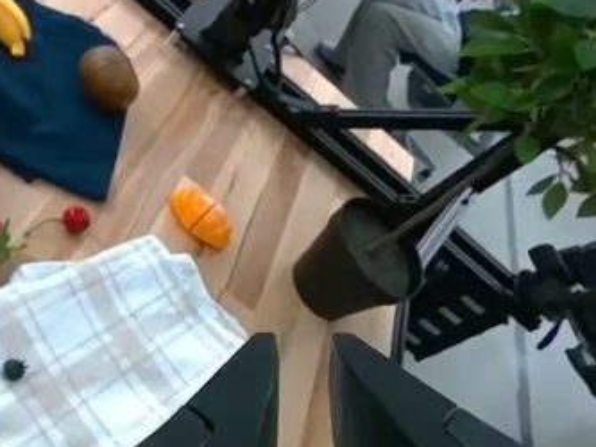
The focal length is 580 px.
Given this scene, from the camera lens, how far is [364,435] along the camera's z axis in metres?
0.082

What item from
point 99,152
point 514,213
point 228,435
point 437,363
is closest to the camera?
point 228,435

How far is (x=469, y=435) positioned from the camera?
67 mm

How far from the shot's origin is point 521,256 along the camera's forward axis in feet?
9.707

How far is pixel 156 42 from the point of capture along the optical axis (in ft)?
2.308

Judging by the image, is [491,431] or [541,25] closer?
[491,431]

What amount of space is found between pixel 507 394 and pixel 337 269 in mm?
2127

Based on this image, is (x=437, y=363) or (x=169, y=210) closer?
(x=169, y=210)

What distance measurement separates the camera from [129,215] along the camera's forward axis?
538 mm

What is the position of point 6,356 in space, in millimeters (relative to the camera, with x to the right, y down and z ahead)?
(-197, 90, 373)

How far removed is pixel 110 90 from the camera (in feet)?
1.858

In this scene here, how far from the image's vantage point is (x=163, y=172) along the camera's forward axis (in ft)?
1.963

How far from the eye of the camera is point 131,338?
450 mm

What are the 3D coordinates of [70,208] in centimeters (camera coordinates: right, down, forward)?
(-19.3, -1.3, 48.0)

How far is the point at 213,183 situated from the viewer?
2.102ft

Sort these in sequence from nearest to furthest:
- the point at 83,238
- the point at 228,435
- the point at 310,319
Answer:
the point at 228,435 < the point at 83,238 < the point at 310,319

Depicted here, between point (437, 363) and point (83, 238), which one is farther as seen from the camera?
point (437, 363)

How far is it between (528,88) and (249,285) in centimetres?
31.2

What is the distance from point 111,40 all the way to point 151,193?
0.193 m

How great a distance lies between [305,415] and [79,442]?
9.19 inches

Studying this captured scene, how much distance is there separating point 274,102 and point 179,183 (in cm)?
22.4

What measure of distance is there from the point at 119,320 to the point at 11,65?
0.859 ft

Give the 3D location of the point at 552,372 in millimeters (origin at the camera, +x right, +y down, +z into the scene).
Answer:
(1201, 712, 2782)
